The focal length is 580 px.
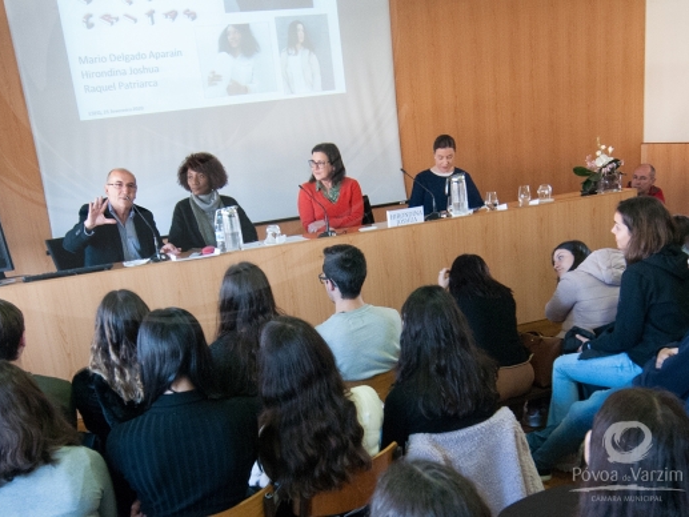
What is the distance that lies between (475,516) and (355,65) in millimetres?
3796

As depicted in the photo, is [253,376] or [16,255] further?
[16,255]

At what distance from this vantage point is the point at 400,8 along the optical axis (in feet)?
14.1

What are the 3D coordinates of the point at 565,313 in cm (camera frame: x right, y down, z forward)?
(93, 23, 247)

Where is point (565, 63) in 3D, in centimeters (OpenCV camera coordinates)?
(184, -163, 490)

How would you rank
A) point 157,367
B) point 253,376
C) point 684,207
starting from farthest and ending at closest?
point 684,207
point 253,376
point 157,367

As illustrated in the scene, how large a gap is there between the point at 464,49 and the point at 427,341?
3.70 meters

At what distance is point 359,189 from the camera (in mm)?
3376

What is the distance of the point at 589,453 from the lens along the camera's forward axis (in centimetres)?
91

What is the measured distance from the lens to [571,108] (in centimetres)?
499

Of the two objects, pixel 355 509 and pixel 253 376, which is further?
pixel 253 376

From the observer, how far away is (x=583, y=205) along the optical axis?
3225 millimetres

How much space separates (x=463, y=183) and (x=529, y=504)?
7.58ft

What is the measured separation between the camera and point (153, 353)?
1339 mm

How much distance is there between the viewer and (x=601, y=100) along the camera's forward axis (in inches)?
201

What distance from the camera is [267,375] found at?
135 cm

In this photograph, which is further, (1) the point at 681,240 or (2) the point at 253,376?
(1) the point at 681,240

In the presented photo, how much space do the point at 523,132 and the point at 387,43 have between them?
144 cm

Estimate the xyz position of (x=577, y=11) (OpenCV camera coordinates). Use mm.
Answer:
(1925, -2042, 4858)

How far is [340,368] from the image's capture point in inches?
73.2

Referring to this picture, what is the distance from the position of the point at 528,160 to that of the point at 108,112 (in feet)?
10.9

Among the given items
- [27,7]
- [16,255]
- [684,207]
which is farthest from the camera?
[684,207]

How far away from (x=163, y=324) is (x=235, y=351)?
432 mm
